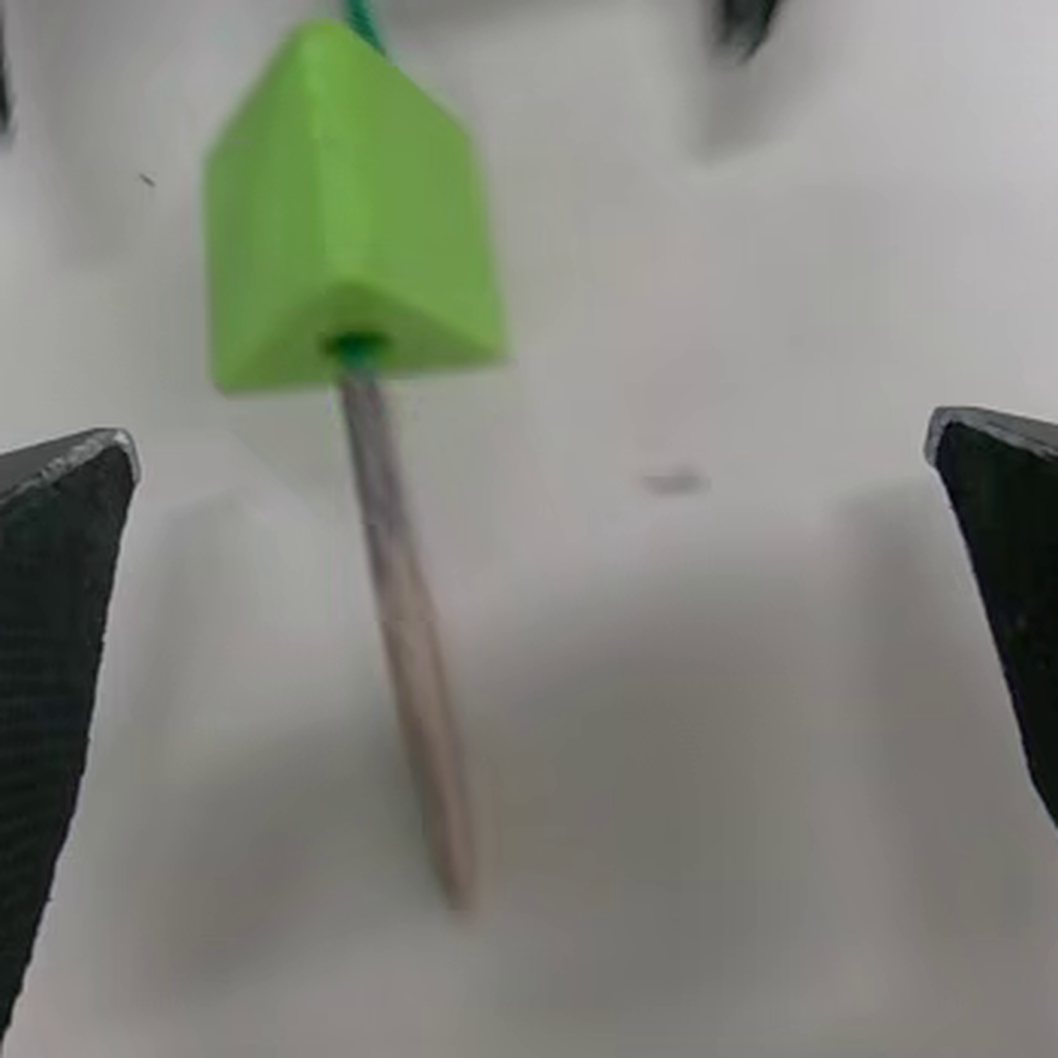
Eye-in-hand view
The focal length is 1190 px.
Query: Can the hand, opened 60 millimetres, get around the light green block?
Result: Yes.
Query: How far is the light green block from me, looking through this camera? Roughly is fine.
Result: 114 millimetres.
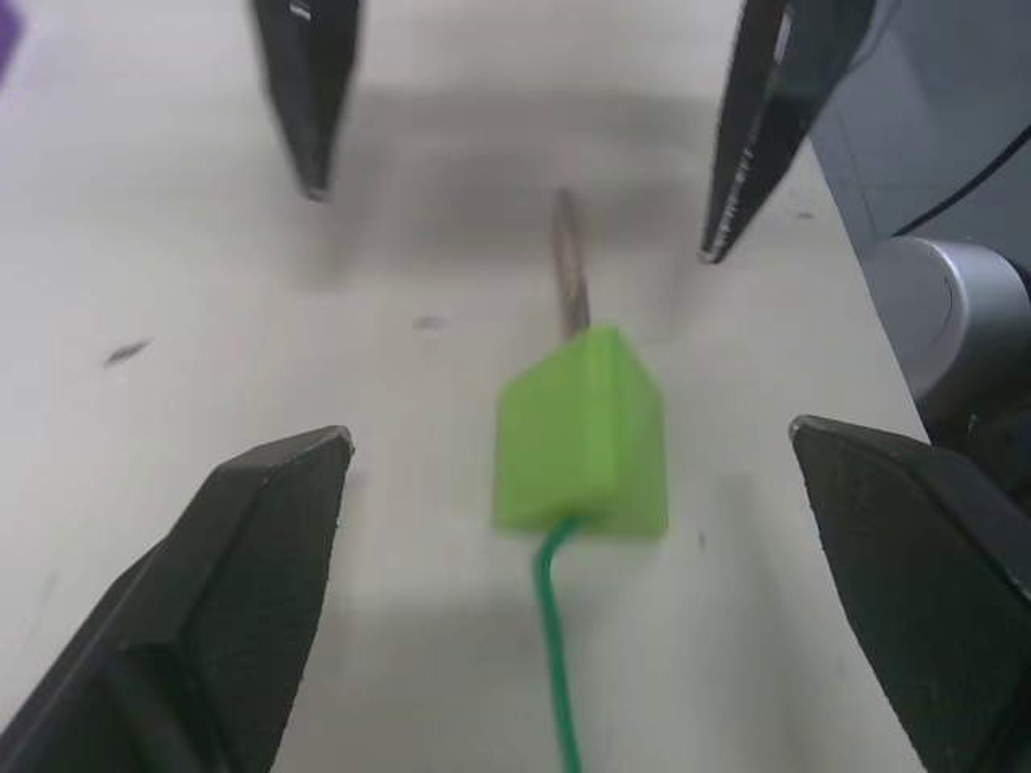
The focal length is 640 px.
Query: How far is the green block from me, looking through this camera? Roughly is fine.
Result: 99 millimetres.
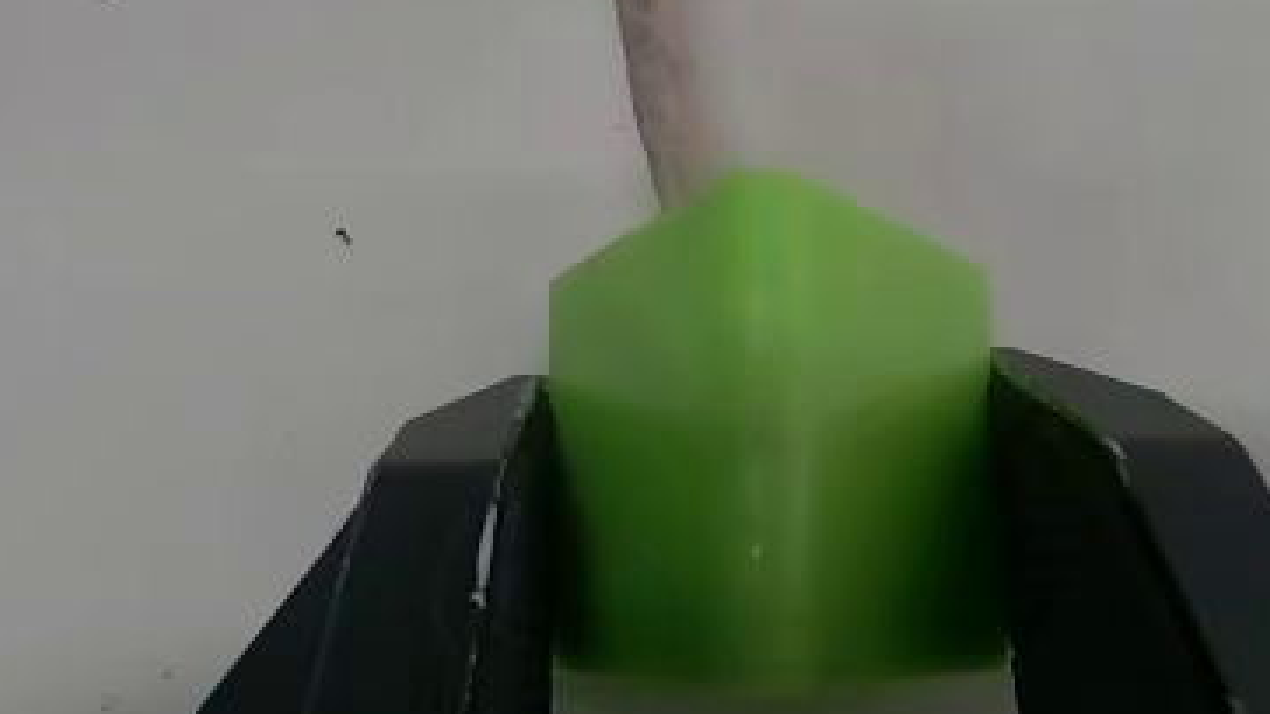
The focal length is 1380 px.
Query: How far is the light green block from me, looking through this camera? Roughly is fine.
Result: 80 millimetres.
